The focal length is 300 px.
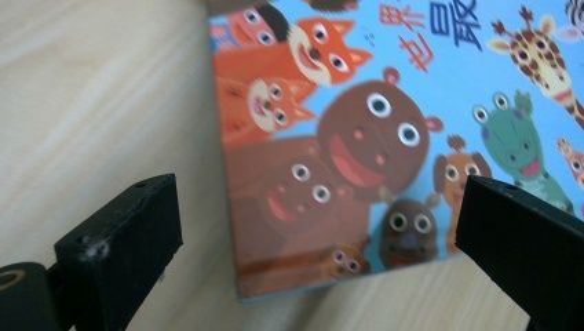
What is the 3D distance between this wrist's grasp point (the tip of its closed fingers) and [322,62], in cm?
4.7

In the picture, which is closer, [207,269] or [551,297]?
[551,297]

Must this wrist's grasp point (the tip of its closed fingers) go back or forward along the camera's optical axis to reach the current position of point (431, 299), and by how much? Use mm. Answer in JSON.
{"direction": "forward", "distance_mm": 31}

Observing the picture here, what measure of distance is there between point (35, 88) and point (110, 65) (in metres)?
0.030

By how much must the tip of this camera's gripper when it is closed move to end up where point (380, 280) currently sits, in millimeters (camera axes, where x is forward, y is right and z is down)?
(26, 32, 46)

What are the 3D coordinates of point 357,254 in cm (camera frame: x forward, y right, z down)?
(9.9, 2.2, 2.9)

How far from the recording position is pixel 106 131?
124 mm

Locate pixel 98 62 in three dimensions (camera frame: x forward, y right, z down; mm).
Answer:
(130, -85, -45)

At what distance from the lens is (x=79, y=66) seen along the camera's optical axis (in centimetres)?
12.7

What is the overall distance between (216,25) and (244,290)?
0.299 feet

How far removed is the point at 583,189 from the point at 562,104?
0.133ft

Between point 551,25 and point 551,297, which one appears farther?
point 551,25

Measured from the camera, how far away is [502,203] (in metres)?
0.074

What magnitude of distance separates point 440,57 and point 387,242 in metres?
0.084

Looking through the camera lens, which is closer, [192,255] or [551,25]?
[192,255]

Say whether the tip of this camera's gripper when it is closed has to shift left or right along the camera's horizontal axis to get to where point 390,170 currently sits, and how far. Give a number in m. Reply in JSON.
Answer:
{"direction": "right", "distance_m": 0.027}

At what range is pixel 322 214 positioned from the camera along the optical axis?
0.100m

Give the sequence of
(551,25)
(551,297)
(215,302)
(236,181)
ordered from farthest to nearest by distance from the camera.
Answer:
(551,25), (215,302), (236,181), (551,297)

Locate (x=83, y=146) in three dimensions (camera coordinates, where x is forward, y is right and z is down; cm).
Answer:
(12.1, -8.5, -0.8)

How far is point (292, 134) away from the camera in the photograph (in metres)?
0.104

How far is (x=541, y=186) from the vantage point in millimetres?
123

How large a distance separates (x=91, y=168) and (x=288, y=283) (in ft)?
0.301

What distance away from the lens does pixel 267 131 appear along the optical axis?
10.2 centimetres

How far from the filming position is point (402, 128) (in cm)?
11.5

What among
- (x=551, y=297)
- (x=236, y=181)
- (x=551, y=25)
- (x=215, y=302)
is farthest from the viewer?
(x=551, y=25)

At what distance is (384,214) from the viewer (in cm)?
10.5

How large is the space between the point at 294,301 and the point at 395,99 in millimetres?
94
